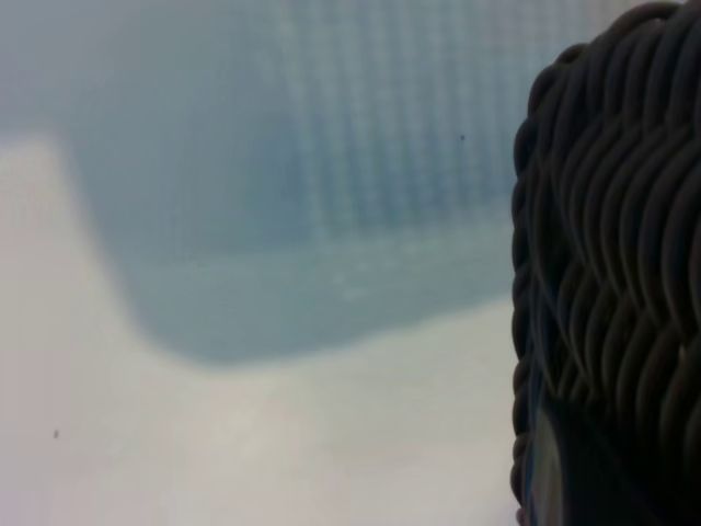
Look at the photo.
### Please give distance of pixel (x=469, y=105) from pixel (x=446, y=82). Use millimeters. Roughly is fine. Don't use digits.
Sixteen millimetres

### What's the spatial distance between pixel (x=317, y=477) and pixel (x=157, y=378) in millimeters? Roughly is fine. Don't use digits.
Ninety-one millimetres

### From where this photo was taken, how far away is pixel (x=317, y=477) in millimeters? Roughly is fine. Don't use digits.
Two hundred sixty millimetres

